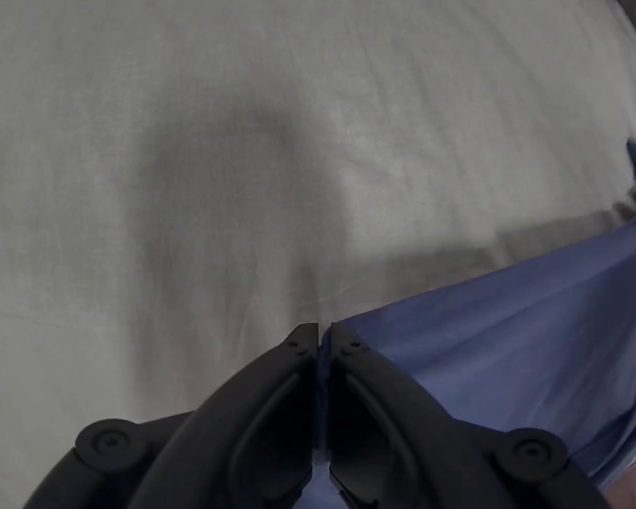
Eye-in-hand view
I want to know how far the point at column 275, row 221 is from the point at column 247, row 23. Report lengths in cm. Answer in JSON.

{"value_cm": 16.5}

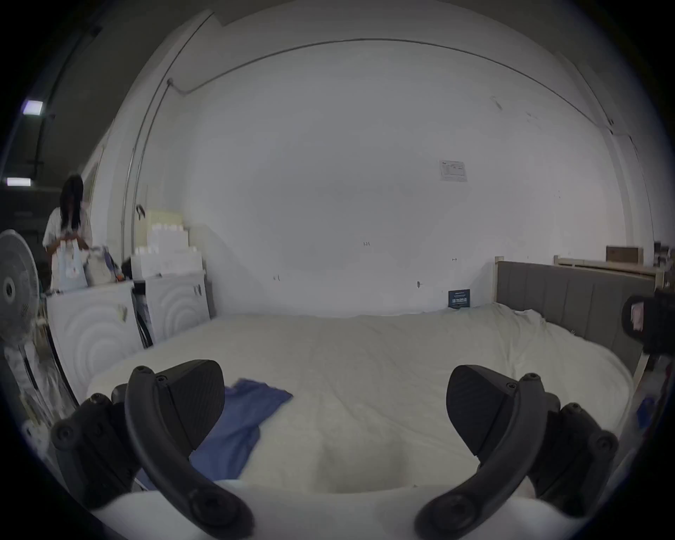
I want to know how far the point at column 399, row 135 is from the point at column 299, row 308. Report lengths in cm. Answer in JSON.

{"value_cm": 146.4}

